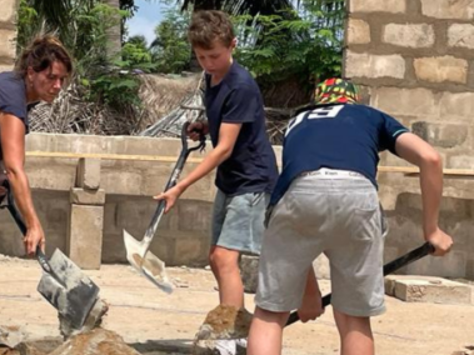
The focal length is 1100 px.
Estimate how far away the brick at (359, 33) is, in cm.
857.8
